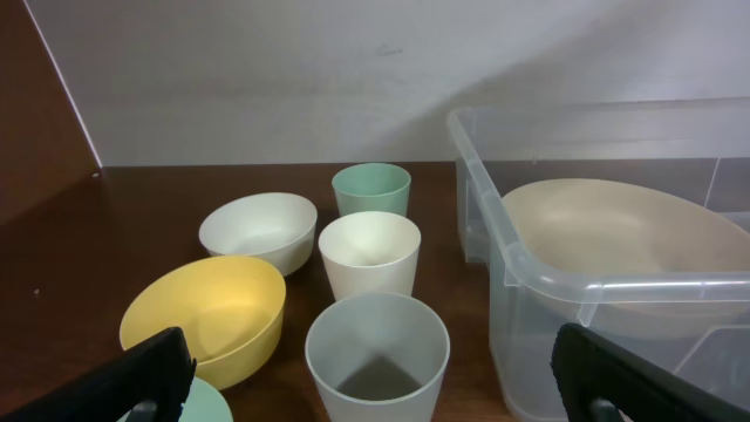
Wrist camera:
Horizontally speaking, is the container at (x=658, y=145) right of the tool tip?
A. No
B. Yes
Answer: B
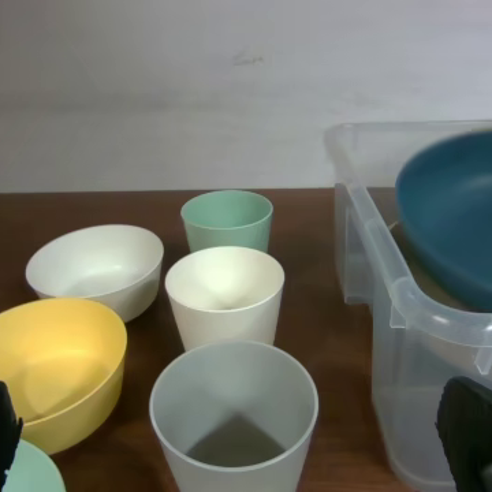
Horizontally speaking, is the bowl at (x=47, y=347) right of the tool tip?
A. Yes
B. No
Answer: B
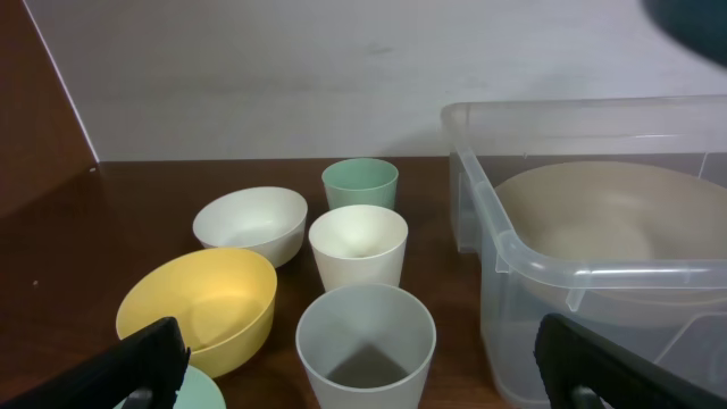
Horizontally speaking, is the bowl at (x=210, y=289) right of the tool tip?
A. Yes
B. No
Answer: B
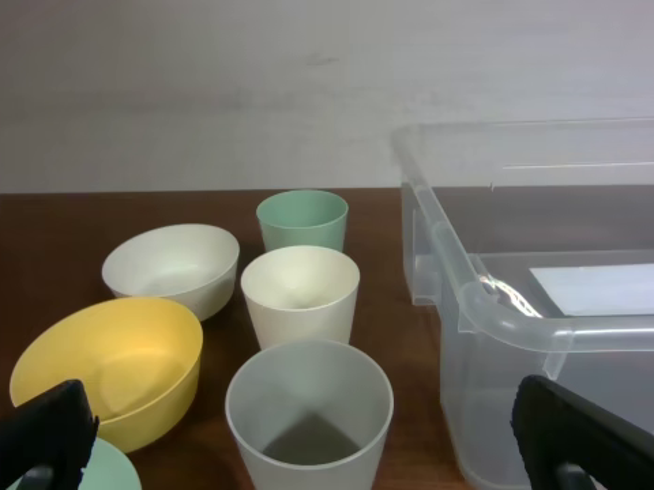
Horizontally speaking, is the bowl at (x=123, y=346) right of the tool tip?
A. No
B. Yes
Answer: A
